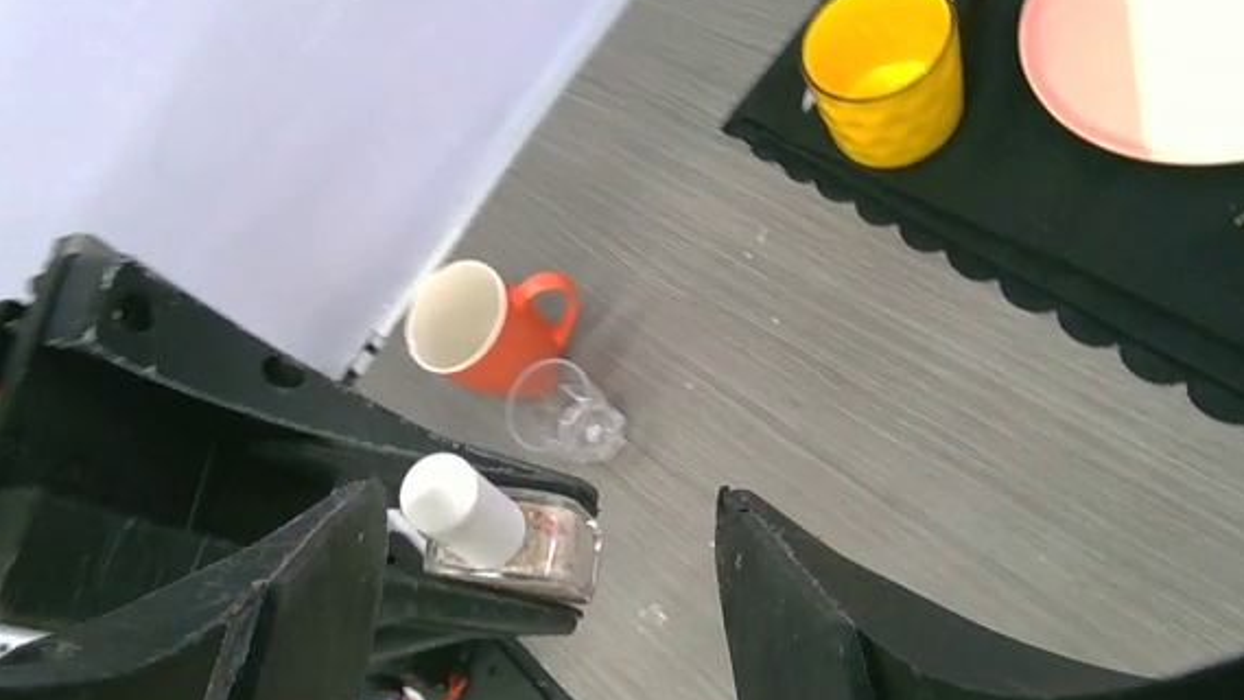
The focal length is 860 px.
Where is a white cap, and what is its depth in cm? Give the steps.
Pixel: (449, 499)
Edges: (437, 541), (488, 481)
Size in pixels = sqrt((488 - 437)^2 + (541 - 481)^2) = 79 px
Physical size: about 1.5 cm
Depth = focal length * physical size / size in pixels = 860 * 1.5 / 79 = 16.3 cm
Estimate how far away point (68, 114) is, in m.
0.57
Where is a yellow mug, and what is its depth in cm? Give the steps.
Pixel: (879, 51)
Edges: (803, 39), (962, 71)
Size in pixels = sqrt((962 - 803)^2 + (71 - 39)^2) = 162 px
Physical size: about 9.5 cm
Depth = focal length * physical size / size in pixels = 860 * 9.5 / 162 = 50.4 cm
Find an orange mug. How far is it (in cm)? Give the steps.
Pixel: (477, 331)
Edges: (408, 317), (569, 339)
Size in pixels = sqrt((569 - 408)^2 + (339 - 317)^2) = 162 px
Physical size: about 11.7 cm
Depth = focal length * physical size / size in pixels = 860 * 11.7 / 162 = 62.1 cm
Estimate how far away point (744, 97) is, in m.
0.64
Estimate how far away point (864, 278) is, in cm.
55.9
